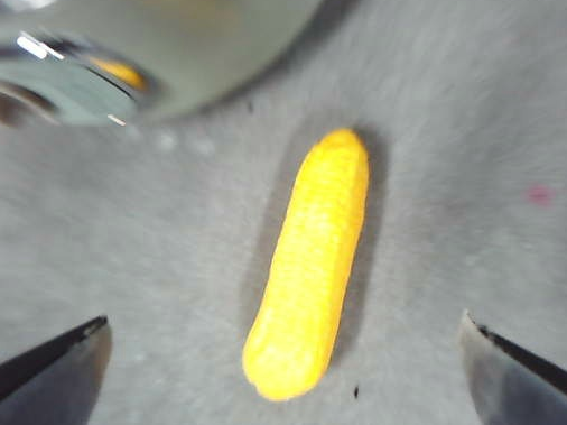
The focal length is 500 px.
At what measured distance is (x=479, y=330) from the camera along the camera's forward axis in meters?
0.123

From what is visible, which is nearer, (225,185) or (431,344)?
(431,344)

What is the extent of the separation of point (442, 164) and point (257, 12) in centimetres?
11.9

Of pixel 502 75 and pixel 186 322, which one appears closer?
pixel 502 75

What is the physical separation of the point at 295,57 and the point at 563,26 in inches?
5.46

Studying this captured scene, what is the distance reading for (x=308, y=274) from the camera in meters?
0.239

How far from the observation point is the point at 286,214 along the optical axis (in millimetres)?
283

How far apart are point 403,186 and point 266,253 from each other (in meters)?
0.084

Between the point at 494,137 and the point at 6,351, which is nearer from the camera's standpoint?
the point at 494,137

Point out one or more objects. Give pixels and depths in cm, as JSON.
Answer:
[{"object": "corn", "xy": [309, 262], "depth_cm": 24.0}]

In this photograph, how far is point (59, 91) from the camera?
226 millimetres

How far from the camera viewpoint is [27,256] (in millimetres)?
322

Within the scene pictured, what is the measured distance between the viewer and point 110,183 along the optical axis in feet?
1.030

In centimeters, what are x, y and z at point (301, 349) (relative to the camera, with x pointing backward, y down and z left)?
(-23.2, 6.4, -0.9)

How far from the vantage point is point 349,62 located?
28.3 centimetres

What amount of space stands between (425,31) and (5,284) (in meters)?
0.293

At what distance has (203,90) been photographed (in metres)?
0.256

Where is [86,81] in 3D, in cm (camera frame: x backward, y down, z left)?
(-21.8, -5.5, 8.3)
